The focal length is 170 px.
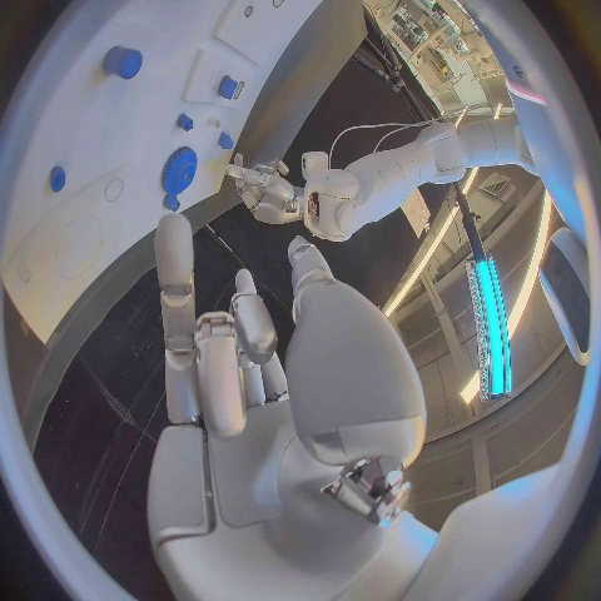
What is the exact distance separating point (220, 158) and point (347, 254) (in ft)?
3.03

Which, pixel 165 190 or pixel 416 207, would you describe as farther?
pixel 416 207

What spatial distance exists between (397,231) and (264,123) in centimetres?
104.9

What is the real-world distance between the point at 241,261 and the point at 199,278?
0.916ft

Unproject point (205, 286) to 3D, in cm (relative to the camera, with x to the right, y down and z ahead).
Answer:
(-45.7, -5.9, 79.4)

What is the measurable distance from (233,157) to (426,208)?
4.467ft

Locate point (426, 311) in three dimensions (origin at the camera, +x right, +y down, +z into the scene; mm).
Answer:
(2384, 157, 2525)

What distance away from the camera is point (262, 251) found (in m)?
0.99

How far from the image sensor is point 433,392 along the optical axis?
205.0 centimetres

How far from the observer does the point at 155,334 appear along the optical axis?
0.59 m

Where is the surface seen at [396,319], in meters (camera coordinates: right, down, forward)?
(1.977, 0.307, 2.951)

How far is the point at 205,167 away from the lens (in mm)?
242

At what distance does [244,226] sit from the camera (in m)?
0.93

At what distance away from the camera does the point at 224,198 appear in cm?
40.7

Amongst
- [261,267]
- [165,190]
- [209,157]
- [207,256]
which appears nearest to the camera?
[165,190]

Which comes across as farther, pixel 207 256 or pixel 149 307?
pixel 207 256

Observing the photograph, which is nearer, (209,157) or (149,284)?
(209,157)

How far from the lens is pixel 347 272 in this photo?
1.08 meters

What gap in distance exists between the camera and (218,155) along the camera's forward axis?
252mm

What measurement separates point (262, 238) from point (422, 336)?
294.1cm

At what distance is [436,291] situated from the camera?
2134 mm

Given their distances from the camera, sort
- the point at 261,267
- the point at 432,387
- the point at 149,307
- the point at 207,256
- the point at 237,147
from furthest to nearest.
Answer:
the point at 432,387 > the point at 261,267 > the point at 207,256 > the point at 149,307 > the point at 237,147

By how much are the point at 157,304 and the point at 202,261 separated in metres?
0.30
